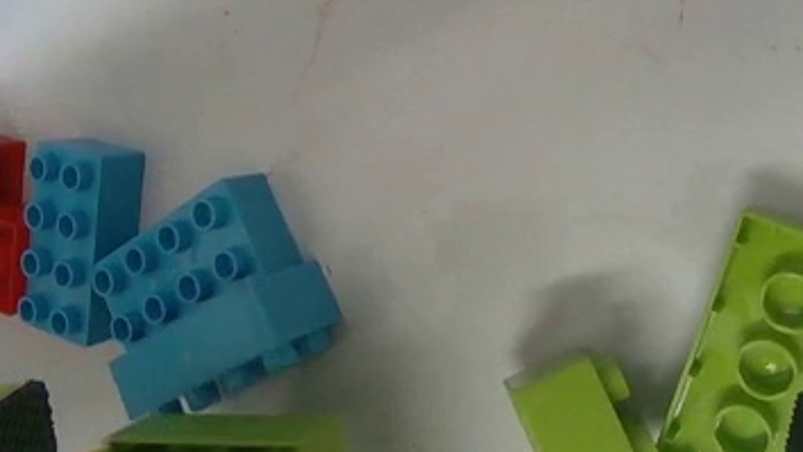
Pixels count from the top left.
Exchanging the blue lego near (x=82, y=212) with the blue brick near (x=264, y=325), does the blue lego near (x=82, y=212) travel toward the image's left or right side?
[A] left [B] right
[B] right
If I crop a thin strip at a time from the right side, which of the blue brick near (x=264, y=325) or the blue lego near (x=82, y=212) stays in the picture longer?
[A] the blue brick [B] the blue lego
[B] the blue lego
